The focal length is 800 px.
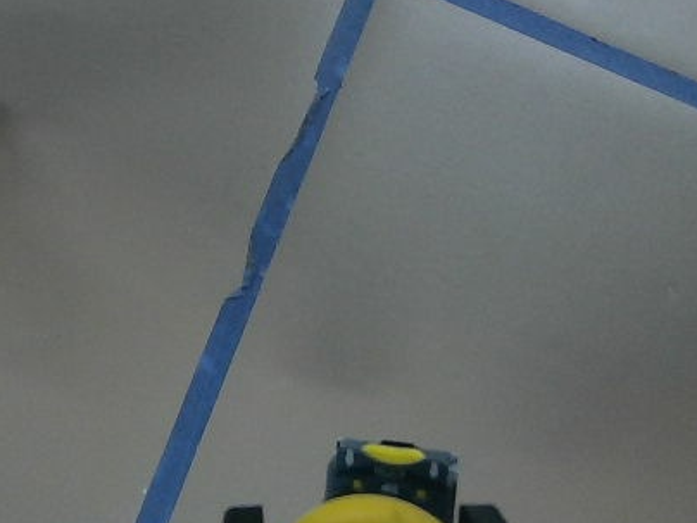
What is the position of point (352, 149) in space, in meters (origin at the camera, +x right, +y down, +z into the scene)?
(0.001, -0.039, 0.279)

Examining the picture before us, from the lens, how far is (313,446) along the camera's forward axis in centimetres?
26.4

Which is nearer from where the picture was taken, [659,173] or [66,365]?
[66,365]

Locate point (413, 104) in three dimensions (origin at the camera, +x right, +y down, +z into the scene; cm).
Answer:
(2.3, -5.6, 28.4)

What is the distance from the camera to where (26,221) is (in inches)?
10.15

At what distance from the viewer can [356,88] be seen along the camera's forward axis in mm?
282

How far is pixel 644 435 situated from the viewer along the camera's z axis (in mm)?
283

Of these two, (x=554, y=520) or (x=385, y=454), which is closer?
(x=385, y=454)

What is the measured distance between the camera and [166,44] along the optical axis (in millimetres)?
273

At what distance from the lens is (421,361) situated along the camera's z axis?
274 mm

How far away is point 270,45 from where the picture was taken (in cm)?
27.9

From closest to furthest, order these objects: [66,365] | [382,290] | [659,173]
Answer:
[66,365] < [382,290] < [659,173]

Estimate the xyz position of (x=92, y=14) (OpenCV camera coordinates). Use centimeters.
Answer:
(-8.8, -8.5, 27.0)

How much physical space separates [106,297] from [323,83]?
10.5 centimetres

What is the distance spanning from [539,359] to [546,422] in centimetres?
2.1

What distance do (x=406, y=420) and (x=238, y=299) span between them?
0.069m

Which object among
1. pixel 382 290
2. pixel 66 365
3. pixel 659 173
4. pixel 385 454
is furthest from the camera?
pixel 659 173

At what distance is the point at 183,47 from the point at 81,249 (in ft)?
0.256

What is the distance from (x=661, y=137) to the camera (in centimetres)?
29.8

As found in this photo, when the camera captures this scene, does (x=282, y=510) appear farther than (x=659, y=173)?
No

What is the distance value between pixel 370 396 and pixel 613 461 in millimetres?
88

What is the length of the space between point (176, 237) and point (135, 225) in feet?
0.047

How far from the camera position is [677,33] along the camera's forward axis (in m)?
0.304
